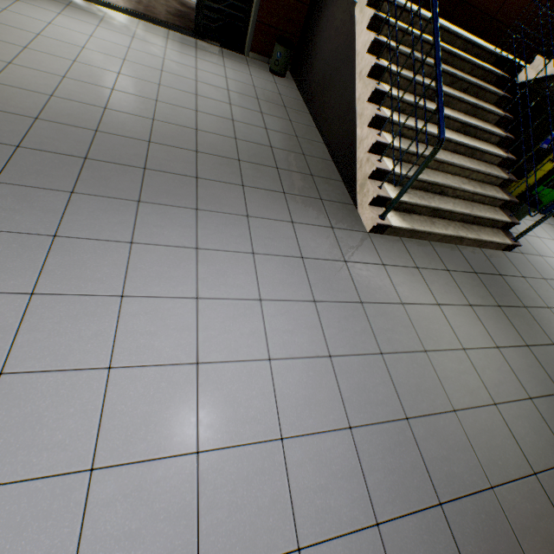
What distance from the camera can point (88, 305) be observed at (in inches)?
71.4

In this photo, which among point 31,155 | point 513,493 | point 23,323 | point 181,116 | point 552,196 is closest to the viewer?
point 23,323

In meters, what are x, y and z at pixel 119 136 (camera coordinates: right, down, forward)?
(-1.67, -1.49, 2.94)

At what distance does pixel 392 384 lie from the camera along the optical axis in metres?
2.20

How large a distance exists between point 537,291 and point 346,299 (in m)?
3.23

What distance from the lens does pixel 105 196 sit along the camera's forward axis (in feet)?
7.86

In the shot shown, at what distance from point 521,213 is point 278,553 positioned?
17.5 feet

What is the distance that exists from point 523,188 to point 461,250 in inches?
104

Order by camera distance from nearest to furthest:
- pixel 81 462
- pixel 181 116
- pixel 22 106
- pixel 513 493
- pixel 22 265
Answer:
pixel 81 462, pixel 22 265, pixel 513 493, pixel 22 106, pixel 181 116

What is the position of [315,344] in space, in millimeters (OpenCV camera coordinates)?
(304, 536, 2186)

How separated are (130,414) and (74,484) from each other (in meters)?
0.35

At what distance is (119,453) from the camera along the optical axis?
1.42m

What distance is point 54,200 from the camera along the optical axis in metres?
2.21

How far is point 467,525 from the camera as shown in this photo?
175cm

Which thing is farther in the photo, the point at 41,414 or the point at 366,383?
the point at 366,383

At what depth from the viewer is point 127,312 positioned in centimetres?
187

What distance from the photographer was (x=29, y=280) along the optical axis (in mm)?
1788

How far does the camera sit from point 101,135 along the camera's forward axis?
2.86m

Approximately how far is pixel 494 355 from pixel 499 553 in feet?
5.35

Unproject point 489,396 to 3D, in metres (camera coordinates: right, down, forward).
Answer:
(1.87, 1.06, 2.44)

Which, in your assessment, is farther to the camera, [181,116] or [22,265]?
[181,116]

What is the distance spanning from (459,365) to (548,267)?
11.2ft

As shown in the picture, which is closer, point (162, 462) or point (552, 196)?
point (162, 462)
